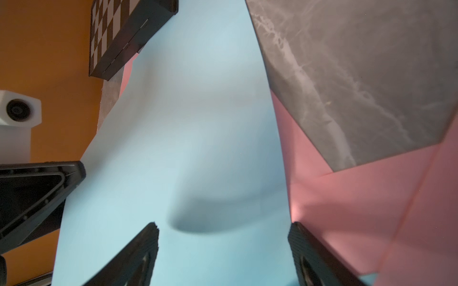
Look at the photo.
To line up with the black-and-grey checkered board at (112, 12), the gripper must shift left.
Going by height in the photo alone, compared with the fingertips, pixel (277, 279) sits lower.
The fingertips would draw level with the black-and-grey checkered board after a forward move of 25 cm.
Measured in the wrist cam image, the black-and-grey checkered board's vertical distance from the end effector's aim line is 14 cm up.
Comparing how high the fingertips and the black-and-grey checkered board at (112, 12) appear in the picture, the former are lower.
